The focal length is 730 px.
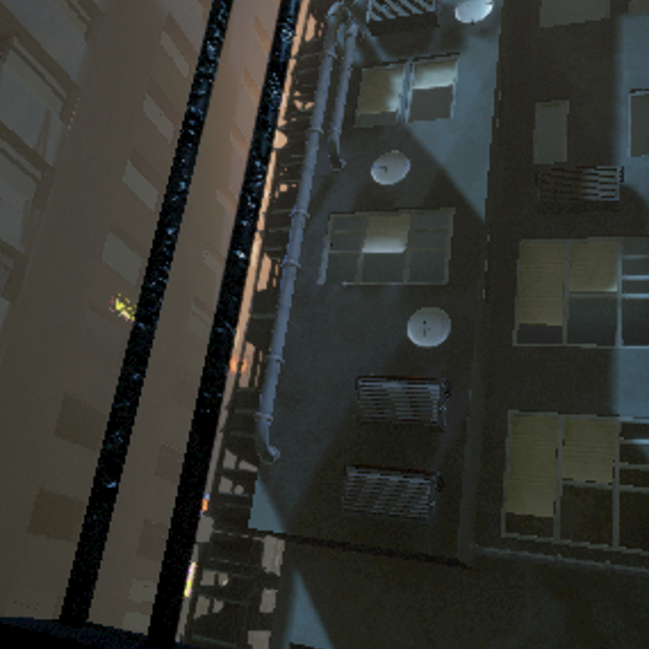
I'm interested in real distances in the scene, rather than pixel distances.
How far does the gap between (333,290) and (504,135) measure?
4493mm

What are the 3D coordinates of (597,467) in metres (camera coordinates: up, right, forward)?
(-2.10, 3.92, 10.98)

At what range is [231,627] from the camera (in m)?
11.6

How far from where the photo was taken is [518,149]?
1337 centimetres

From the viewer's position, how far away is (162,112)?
28.2m

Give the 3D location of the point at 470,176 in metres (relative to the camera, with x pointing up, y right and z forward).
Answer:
(2.32, 2.23, 11.71)

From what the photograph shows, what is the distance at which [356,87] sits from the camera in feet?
43.2

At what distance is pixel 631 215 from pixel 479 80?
3290mm

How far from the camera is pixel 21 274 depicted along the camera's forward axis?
20.4 meters

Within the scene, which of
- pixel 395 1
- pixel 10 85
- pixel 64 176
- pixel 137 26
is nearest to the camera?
pixel 395 1

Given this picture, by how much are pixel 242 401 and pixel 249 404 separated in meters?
0.14

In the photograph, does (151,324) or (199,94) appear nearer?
(151,324)

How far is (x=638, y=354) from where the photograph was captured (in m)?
11.4

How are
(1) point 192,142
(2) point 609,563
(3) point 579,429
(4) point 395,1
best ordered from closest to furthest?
(1) point 192,142 < (2) point 609,563 < (3) point 579,429 < (4) point 395,1

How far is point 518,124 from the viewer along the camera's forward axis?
13.6 m

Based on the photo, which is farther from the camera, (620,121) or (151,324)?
(620,121)

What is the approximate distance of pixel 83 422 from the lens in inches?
938

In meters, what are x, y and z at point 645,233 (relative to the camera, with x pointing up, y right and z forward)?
(1.43, 5.01, 12.06)

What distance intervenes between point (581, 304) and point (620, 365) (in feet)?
4.00

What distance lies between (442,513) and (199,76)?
811 centimetres

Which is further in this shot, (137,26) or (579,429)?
(137,26)

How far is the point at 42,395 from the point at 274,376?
13022mm

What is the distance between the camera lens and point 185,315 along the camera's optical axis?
94.6ft
